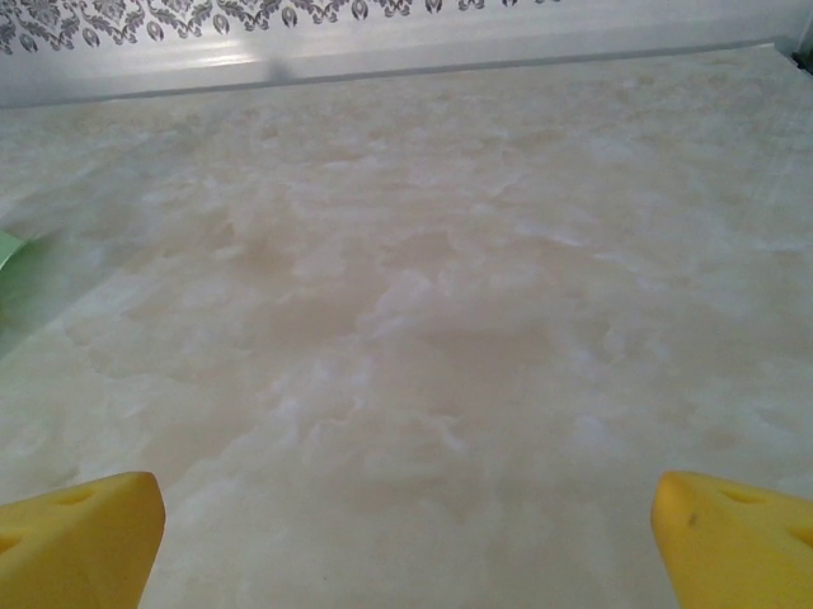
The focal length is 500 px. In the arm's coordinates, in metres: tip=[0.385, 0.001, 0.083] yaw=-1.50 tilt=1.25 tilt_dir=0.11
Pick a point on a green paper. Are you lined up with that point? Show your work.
Green paper: at (9, 244)
Spot straight below the gripper: (438, 608)
Gap right in the image: about -0.237 m
Gap up in the image: about 0.191 m
Image right, in the arm's axes = (cos(yaw), sin(yaw)) = (cos(-1.50), sin(-1.50)) = (0.071, -0.997)
Image up, in the arm's axes = (-sin(yaw), cos(yaw)) = (0.997, 0.071)
Move = gap right * image right + gap up * image up = -0.237 * (0.071, -0.997) + 0.191 * (0.997, 0.071) = (0.174, 0.250) m
Target = tip + move = (0.385, 0.001) + (0.174, 0.250) = (0.559, 0.251) m
Length of the move = sqrt(0.174^2 + 0.250^2) = 0.305 m
Lined up (within 0.02 m)? 0.305 >= 0.02, so no
